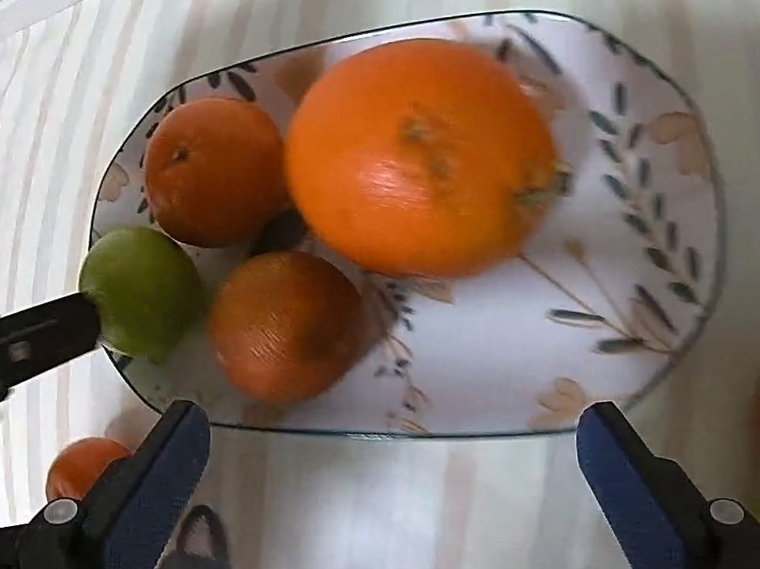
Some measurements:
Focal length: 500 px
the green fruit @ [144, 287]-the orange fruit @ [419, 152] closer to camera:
the orange fruit
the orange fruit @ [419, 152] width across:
0.08 m
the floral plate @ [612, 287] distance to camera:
0.17 m
